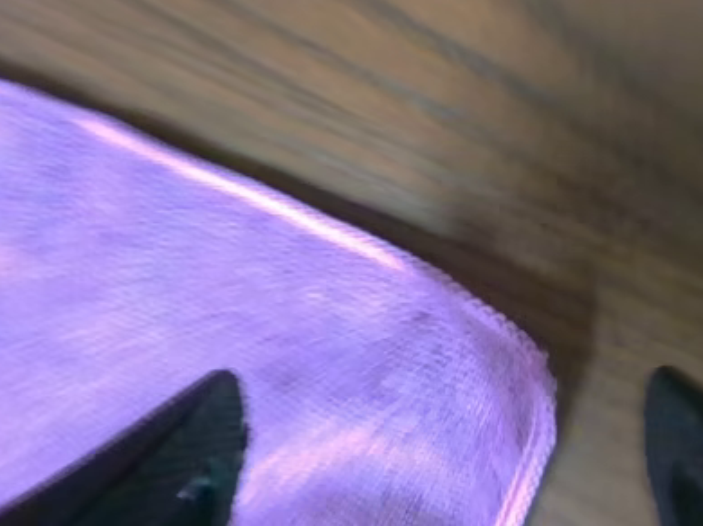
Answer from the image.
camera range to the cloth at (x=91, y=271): 6 inches
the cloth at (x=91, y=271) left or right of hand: left
